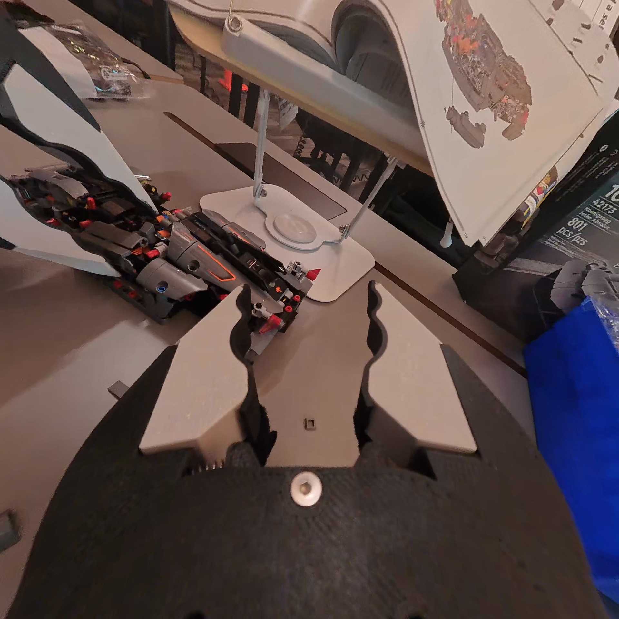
(1) Judging from the image, how far is the surface at (163, 381) from the surface at (169, 91)?
Solution: 29.0 inches
(2) Is it the surface at (76, 339) or the surface at (163, 381) that's farther from the camera?
Solution: the surface at (76, 339)
(3) Looking at this photo, is the surface at (169, 91) or the surface at (68, 351) farther from where the picture was taken?
Solution: the surface at (169, 91)
(4) What's the depth to the surface at (497, 187)?
Solution: 9.4 inches
(5) How far back from the lens is the surface at (119, 177)?
Solution: 7.0 inches
(6) Give the 3D distance separating the surface at (76, 339) and the surface at (68, 351).
Solution: 0.4 inches
